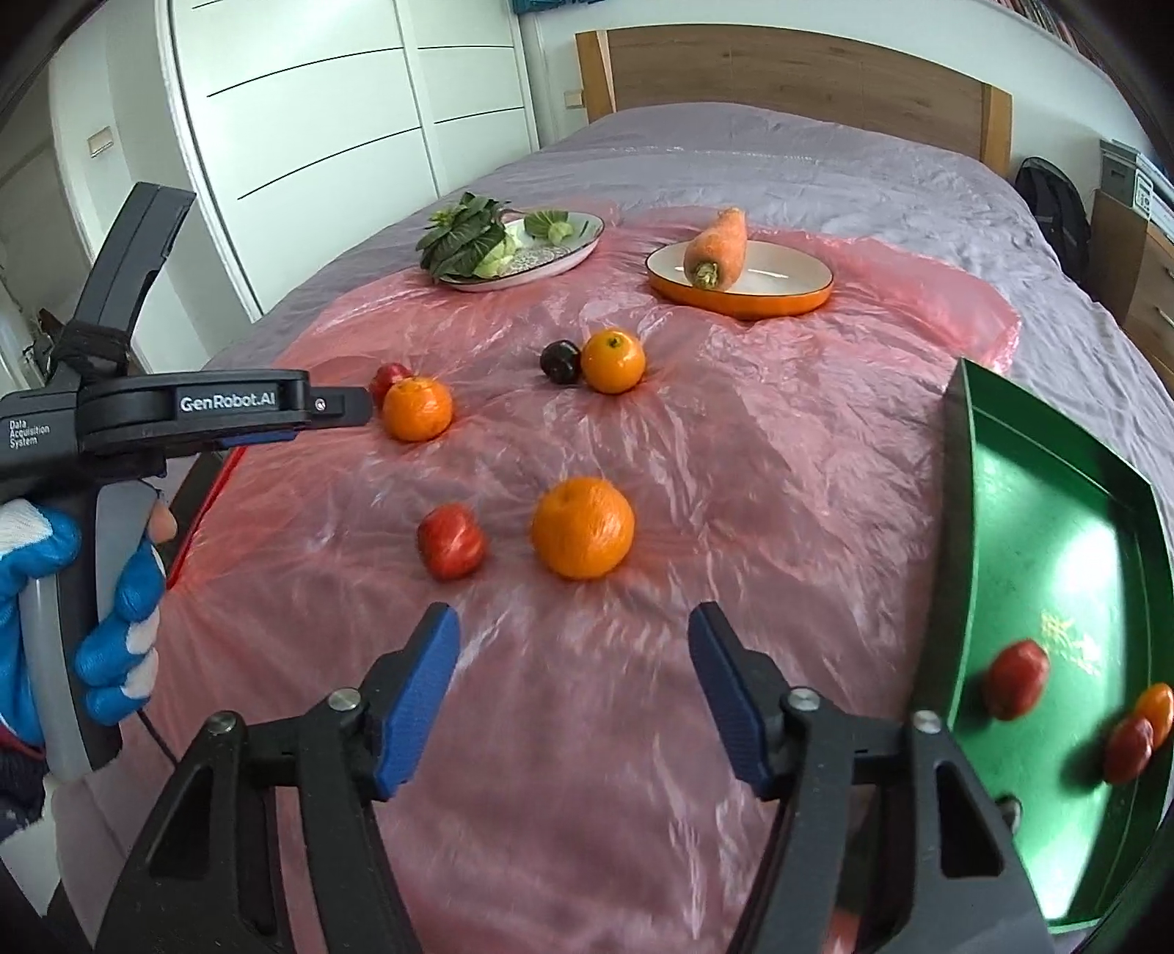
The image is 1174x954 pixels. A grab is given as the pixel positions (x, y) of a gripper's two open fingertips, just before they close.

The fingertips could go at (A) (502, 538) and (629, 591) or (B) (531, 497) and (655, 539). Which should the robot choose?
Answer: B

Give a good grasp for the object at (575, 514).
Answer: [[508, 501], [671, 554]]

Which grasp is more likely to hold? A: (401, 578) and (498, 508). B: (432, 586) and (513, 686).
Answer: A

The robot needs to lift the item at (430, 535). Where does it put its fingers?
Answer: [[405, 577], [499, 515]]

